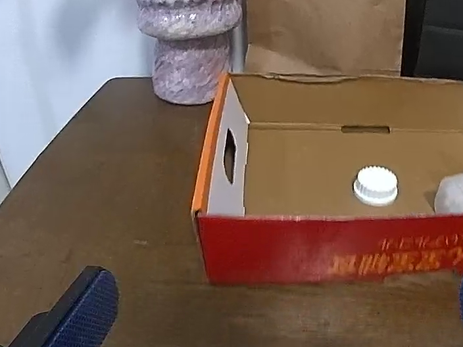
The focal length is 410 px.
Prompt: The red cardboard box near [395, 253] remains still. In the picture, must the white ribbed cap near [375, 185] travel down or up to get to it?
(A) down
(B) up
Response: A

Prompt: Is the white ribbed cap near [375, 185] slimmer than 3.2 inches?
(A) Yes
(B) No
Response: A

